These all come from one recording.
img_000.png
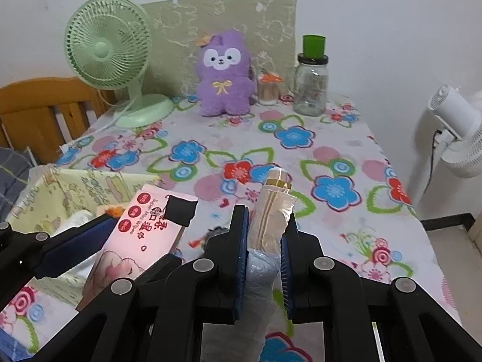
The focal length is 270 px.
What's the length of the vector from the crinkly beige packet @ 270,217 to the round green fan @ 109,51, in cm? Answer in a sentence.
The straight-line distance between the crinkly beige packet @ 270,217 and the round green fan @ 109,51 is 52.9 centimeters.
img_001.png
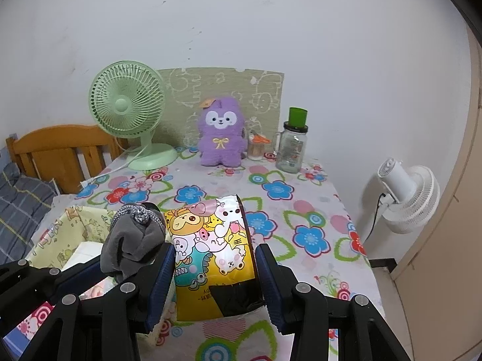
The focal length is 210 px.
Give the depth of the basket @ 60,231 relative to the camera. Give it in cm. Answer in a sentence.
Looking through the camera, the basket @ 60,231 is about 25.7 centimeters away.
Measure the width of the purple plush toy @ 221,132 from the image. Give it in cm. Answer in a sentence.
The estimated width of the purple plush toy @ 221,132 is 13.3 centimeters.
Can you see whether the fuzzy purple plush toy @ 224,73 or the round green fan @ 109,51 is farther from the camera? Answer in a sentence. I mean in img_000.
Depth comparison of the fuzzy purple plush toy @ 224,73 and the round green fan @ 109,51: the farther is the fuzzy purple plush toy.
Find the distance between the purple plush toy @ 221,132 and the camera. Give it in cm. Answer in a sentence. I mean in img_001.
The camera depth at the purple plush toy @ 221,132 is 56.9 centimeters.
